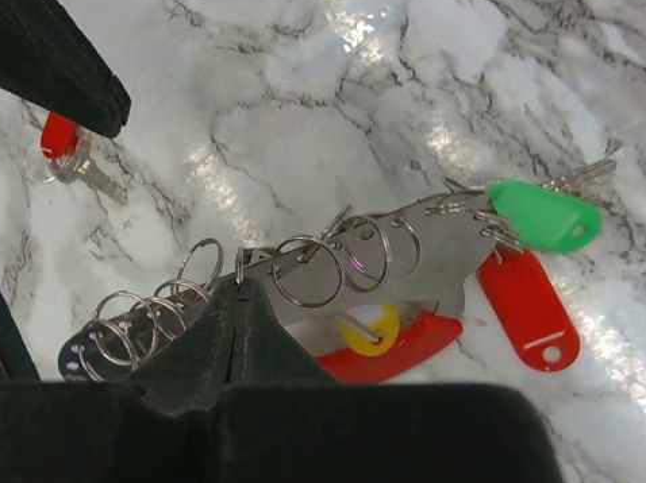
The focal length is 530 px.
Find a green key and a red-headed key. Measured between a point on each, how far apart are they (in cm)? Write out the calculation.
Green key: at (554, 221), depth ~ 18.1 cm
Red-headed key: at (519, 289), depth ~ 19.2 cm
Gap across the image ~ 2.6 cm
Depth gap = 19.2 - 18.1 = 1.1 cm
Straight-line distance = sqrt(gap across the image**2 + depth gap**2) = sqrt(2.6**2 + 1.1**2) = 2.8 cm
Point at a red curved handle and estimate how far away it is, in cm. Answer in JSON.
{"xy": [431, 332], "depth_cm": 19.6}
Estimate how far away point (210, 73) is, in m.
0.251
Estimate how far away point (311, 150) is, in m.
0.231
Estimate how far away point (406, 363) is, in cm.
20.2
